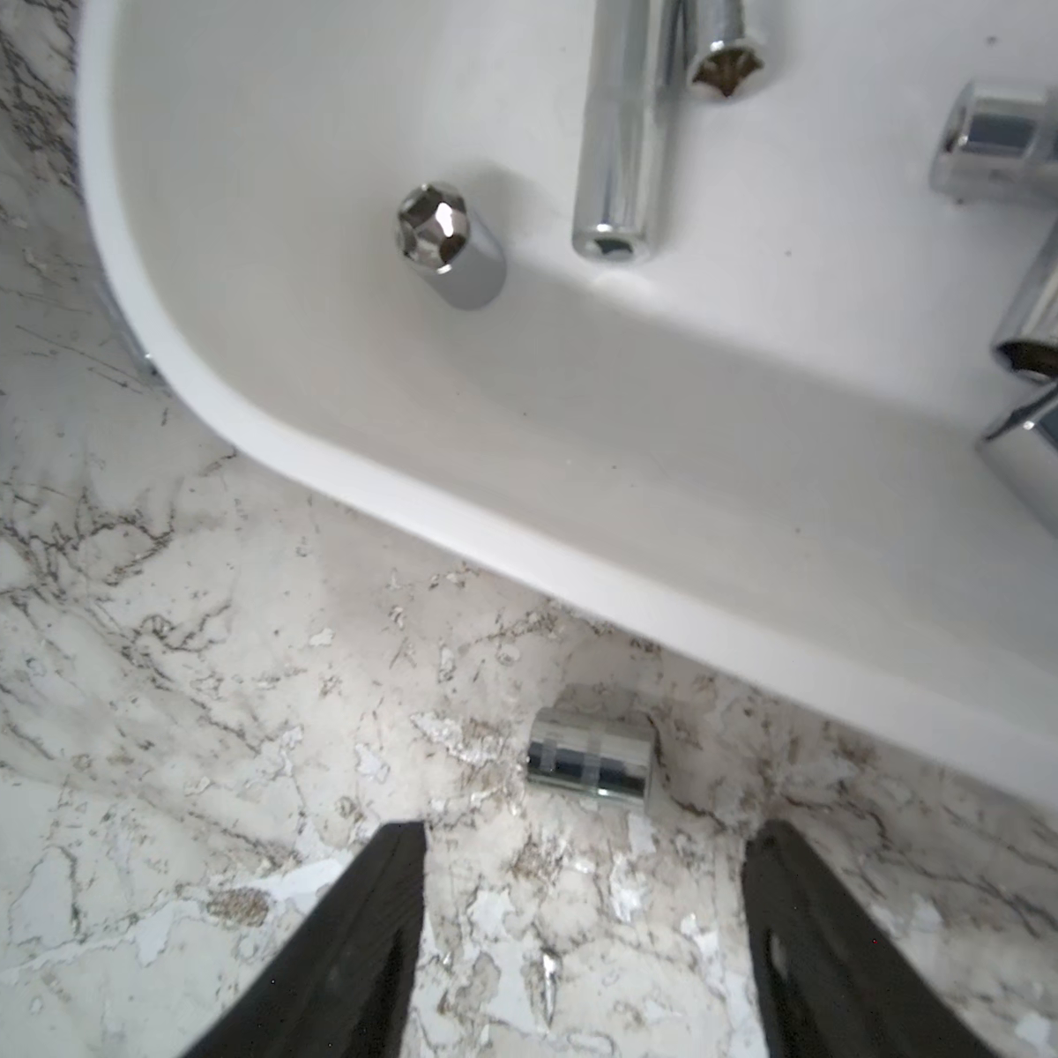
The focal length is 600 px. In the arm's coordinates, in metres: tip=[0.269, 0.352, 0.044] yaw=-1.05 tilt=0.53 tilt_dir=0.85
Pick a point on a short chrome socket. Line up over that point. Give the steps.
Short chrome socket: at (587, 756)
Going straight down, the gripper lands at: (591, 807)
Error right in the image ~ 0.000 m
Error up in the image ~ 0.009 m
Image right, in the arm's axes = (cos(yaw), sin(yaw)) = (cos(-1.05), sin(-1.05)) = (0.498, -0.867)
Image up, in the arm's axes = (-sin(yaw), cos(yaw)) = (0.867, 0.498)
Move = error right * image right + error up * image up = 0.000 * (0.498, -0.867) + 0.009 * (0.867, 0.498) = (0.008, 0.004) m
Goal = tip + move = (0.269, 0.352) + (0.008, 0.004) = (0.277, 0.356) m
Length of the move = sqrt(0.008**2 + 0.004**2) = 0.009 m
Lined up already (within 0.02 m)? 0.009 < 0.02, so yes
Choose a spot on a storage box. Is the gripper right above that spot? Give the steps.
Storage box: at (359, 500)
Going straight down, the gripper lands at: (591, 807)
Error right in the image ~ -0.019 m
Error up in the image ~ 0.053 m
Image right, in the arm's axes = (cos(yaw), sin(yaw)) = (cos(-1.05), sin(-1.05)) = (0.498, -0.867)
Image up, in the arm's axes = (-sin(yaw), cos(yaw)) = (0.867, 0.498)
Move = error right * image right + error up * image up = -0.019 * (0.498, -0.867) + 0.053 * (0.867, 0.498) = (0.036, 0.043) m
Goal = tip + move = (0.269, 0.352) + (0.036, 0.043) = (0.305, 0.395) m
Length of the move = sqrt(0.036**2 + 0.043**2) = 0.056 m
Lined up (within 0.02 m)? 0.056 >= 0.02, so no
